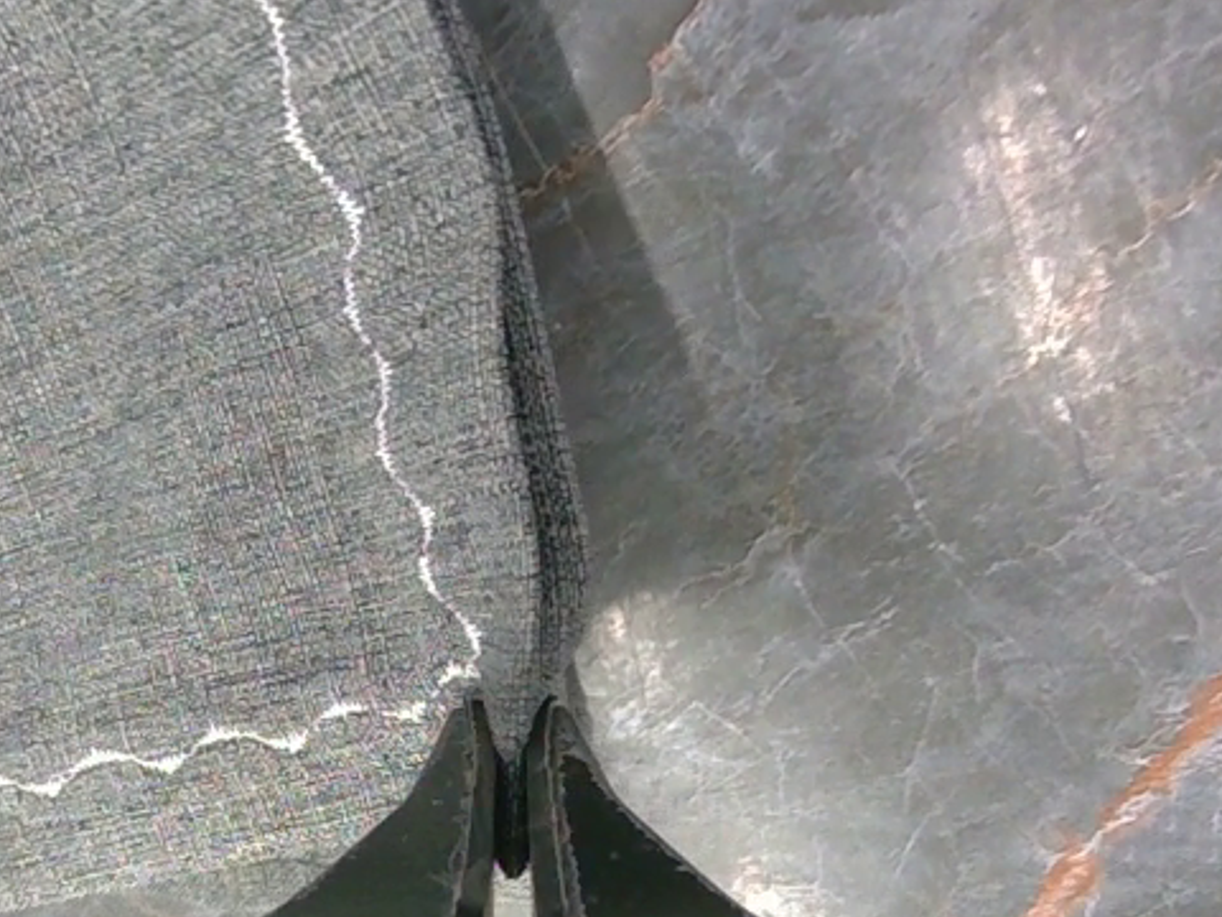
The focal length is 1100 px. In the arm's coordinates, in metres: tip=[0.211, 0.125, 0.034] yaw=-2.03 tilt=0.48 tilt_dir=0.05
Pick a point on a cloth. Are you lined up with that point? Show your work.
Cloth: at (14, 475)
Going straight down, the gripper lands at: (564, 633)
Gap right in the picture ≈ -0.080 m
Gap up in the picture ≈ 0.026 m
Picture right, in the arm's axes = (cos(yaw), sin(yaw)) = (cos(-2.03), sin(-2.03)) = (-0.443, -0.896)
Picture up, in the arm's axes = (-sin(yaw), cos(yaw)) = (0.896, -0.443)
Move = gap right · picture right + gap up · picture up = -0.080 · (-0.443, -0.896) + 0.026 · (0.896, -0.443) = (0.059, 0.060) m
Goal = tip + move = (0.211, 0.125) + (0.059, 0.060) = (0.270, 0.185) m
Distance to move = √(0.059² + 0.060²) = 0.084 m
Lined up (within 0.02 m)? 0.084 ≥ 0.02, so no
